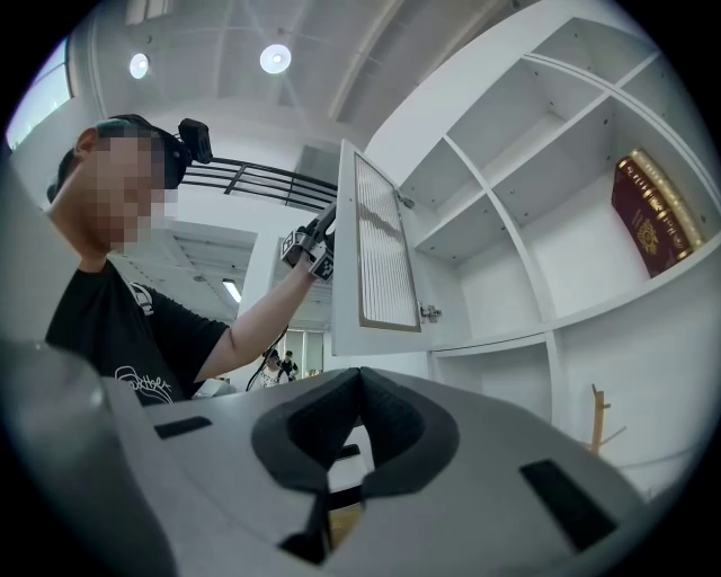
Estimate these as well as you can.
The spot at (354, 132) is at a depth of 325.0 centimeters.
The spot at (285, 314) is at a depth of 36.0 centimeters.
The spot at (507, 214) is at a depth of 26.4 centimeters.
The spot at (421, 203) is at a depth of 69.1 centimeters.
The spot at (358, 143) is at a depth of 309.2 centimeters.
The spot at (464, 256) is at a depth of 56.1 centimeters.
